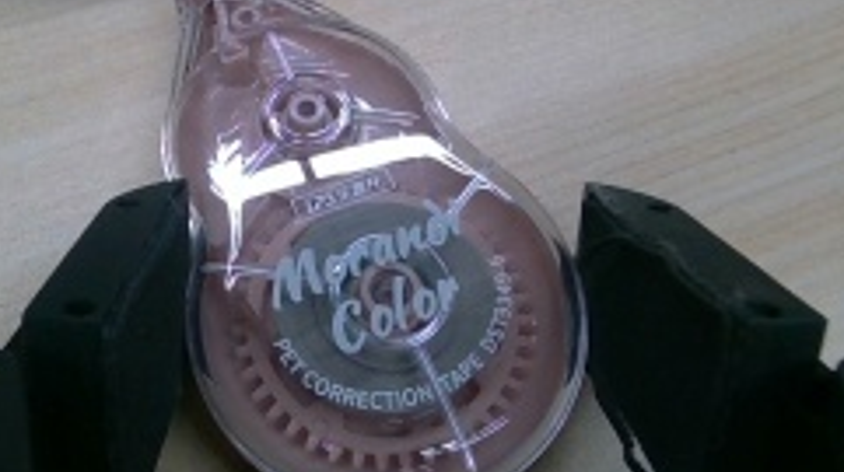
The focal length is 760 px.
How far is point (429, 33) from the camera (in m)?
0.132
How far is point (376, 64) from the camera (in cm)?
9.9
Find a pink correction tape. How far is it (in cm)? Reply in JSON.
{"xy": [386, 351], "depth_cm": 8.5}
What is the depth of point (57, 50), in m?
0.128
